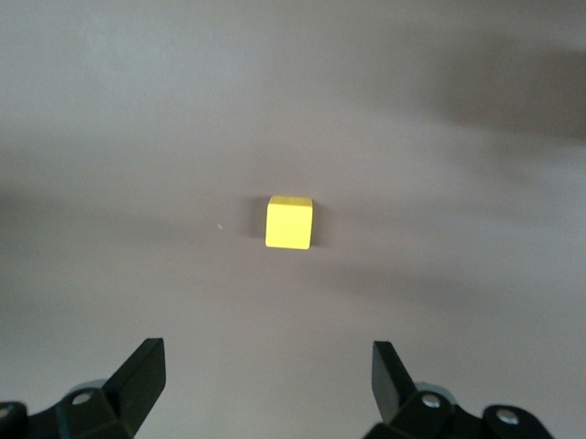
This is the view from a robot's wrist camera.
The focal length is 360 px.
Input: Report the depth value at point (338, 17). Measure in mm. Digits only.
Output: 382
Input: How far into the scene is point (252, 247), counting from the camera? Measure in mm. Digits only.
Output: 455
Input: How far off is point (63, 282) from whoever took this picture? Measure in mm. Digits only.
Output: 477
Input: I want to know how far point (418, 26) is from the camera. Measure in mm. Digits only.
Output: 382
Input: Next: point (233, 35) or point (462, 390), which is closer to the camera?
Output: point (233, 35)
